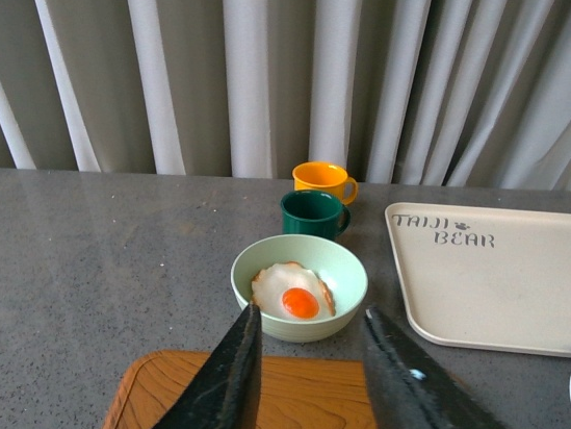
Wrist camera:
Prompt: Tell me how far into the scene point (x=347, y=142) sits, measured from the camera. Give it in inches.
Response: 25.5 in

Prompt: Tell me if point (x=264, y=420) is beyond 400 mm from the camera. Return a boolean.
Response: false

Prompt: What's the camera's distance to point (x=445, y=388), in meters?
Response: 0.070 m

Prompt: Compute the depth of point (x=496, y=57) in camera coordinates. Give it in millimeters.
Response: 587 mm

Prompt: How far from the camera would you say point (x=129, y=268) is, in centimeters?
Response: 47.7 cm

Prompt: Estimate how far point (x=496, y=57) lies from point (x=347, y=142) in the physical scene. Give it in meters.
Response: 0.230 m

